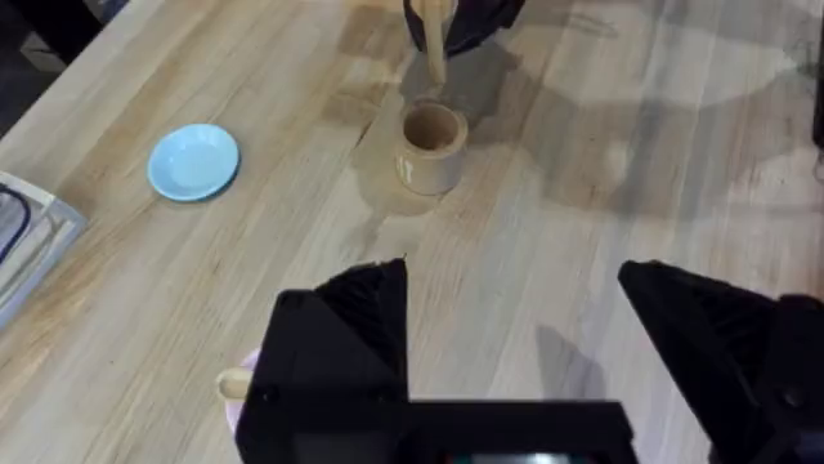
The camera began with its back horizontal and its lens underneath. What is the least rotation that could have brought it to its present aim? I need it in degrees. 25 deg
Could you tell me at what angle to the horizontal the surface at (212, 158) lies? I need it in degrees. 6 deg
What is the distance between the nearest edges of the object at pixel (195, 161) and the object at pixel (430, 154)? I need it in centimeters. 14.3 cm
